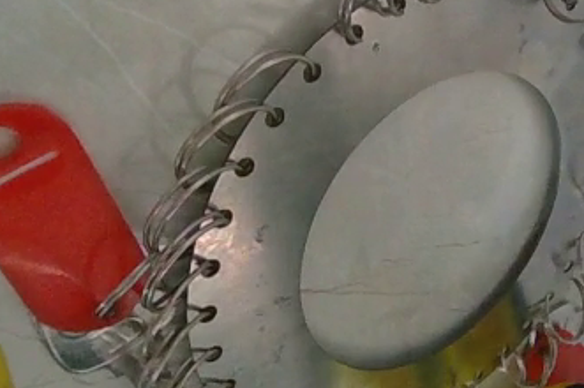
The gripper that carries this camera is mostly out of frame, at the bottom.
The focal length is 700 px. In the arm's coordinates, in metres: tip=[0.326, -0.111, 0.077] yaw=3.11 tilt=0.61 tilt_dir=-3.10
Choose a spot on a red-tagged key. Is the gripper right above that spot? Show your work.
Red-tagged key: at (18, 177)
Going straight down, the gripper lands at: (183, 192)
Offset right in the image ≈ -0.029 m
Offset up in the image ≈ 0.014 m
Image right, in the arm's axes = (cos(yaw), sin(yaw)) = (cos(3.11), sin(3.11)) = (-1.000, 0.032)
Image up, in the arm's axes = (-sin(yaw), cos(yaw)) = (-0.032, -1.000)
Move = offset right × image right + offset up × image up = -0.029 × (-1.000, 0.032) + 0.014 × (-0.032, -1.000) = (0.029, -0.015) m
New position = tip + move = (0.326, -0.111) + (0.029, -0.015) = (0.355, -0.126) m
Length of the move = √(0.029² + (-0.015)²) = 0.033 m
Lined up (within 0.02 m)? 0.033 ≥ 0.02, so no
